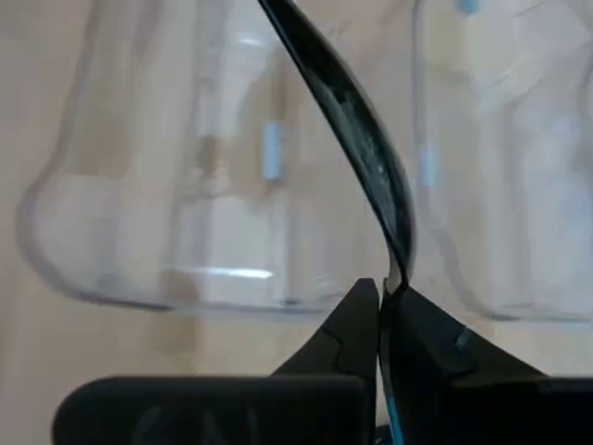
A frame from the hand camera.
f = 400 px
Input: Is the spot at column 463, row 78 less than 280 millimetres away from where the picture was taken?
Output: no
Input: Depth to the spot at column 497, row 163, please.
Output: 366 millimetres
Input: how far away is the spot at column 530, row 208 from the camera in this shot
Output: 368 millimetres
